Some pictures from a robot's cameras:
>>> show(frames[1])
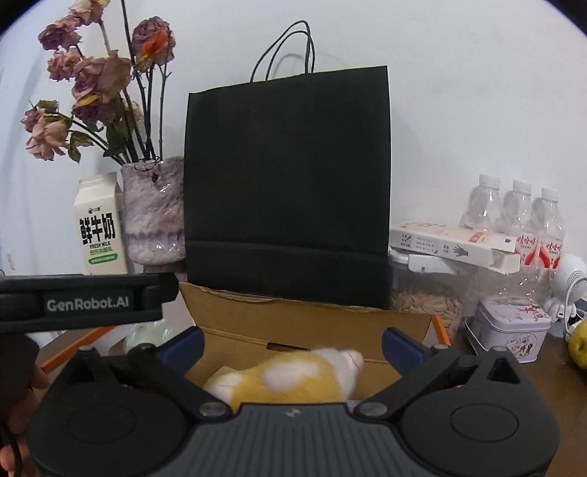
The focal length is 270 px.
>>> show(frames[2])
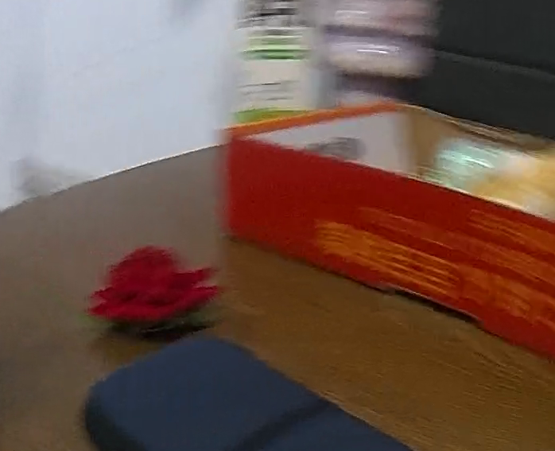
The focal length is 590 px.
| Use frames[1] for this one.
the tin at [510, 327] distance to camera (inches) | 9 |
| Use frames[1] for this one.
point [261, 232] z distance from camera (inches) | 12 |
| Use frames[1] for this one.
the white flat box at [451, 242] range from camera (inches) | 10 |
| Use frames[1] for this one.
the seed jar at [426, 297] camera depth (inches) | 12 |
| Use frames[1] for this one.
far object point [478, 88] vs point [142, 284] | point [478, 88] |
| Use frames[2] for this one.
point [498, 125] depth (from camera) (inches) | 20 |
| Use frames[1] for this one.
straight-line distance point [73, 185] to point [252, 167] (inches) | 23 |
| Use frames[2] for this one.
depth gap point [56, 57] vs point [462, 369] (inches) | 31 |
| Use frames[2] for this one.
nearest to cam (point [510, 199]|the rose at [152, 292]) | rose at [152, 292] |
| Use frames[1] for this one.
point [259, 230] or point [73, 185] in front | point [259, 230] |
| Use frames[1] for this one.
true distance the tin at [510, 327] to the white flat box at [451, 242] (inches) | 5 |
